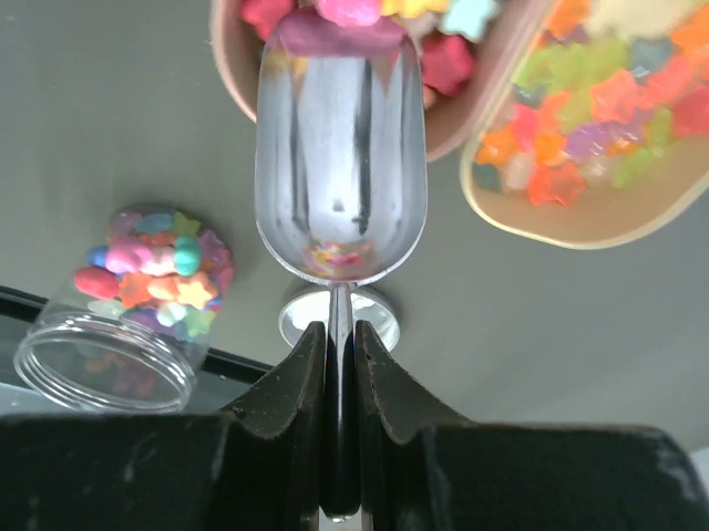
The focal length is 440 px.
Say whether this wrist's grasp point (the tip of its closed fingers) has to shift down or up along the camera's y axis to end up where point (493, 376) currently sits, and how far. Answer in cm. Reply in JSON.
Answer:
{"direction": "down", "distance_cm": 7.3}

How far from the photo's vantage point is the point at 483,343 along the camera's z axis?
1.124 feet

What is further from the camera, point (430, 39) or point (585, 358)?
point (585, 358)

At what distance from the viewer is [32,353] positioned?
21.1 centimetres

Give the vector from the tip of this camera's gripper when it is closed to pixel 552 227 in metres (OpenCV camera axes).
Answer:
(0.101, -0.041, 0.063)

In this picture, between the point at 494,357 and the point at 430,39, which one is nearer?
the point at 430,39

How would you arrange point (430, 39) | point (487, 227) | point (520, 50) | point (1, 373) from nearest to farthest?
point (520, 50) < point (430, 39) < point (487, 227) < point (1, 373)

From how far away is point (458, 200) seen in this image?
24.7 centimetres

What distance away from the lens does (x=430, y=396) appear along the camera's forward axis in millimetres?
88

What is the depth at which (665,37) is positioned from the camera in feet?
0.573

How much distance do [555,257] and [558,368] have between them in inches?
5.35

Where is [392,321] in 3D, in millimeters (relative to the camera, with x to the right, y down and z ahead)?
(28, 38, 314)

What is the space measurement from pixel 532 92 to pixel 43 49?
0.729 ft

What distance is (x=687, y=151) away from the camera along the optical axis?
0.190m

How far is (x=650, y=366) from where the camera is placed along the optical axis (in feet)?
1.163

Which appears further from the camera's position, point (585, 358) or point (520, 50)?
point (585, 358)

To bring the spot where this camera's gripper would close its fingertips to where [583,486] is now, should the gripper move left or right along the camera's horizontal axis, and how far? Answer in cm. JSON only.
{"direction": "right", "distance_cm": 2.0}

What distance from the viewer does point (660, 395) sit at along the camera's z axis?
0.385 meters

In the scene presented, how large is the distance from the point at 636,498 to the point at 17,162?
0.311 metres

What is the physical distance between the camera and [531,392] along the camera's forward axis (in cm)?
39.2

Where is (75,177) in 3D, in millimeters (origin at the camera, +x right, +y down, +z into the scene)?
(-162, -53, 249)

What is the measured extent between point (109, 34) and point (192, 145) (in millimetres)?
59

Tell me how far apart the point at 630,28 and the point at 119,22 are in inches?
8.52

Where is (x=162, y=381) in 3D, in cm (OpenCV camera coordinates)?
(-10.5, 6.1, 23.5)

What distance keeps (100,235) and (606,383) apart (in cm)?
41.6

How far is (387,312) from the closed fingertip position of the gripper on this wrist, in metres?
0.161

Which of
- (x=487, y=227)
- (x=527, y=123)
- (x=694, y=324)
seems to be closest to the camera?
(x=527, y=123)
